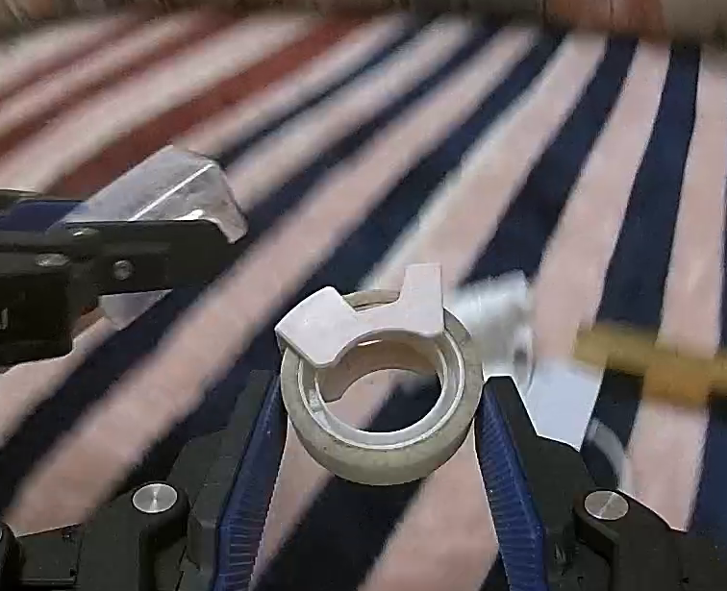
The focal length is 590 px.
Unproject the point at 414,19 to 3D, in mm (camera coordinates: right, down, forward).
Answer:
(57, -307, 610)

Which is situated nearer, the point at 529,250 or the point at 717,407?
the point at 717,407

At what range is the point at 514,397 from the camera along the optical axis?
10.9cm

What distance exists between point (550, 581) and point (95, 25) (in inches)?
35.59

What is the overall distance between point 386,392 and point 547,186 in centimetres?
18.1

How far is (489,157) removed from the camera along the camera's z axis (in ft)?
1.262

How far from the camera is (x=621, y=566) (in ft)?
0.217

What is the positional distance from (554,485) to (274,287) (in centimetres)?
23.7

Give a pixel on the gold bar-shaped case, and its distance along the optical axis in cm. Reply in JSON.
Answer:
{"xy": [672, 369], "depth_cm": 22.7}

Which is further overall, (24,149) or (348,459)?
(24,149)

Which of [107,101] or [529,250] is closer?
[529,250]

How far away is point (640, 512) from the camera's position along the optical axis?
76mm

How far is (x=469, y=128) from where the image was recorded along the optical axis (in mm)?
418

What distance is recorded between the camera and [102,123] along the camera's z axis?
0.480 meters

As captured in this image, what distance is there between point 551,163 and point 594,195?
4.4 cm

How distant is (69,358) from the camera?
0.915 ft

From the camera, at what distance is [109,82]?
1.827 ft

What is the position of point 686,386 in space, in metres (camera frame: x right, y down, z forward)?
(0.135, 0.041, 0.222)
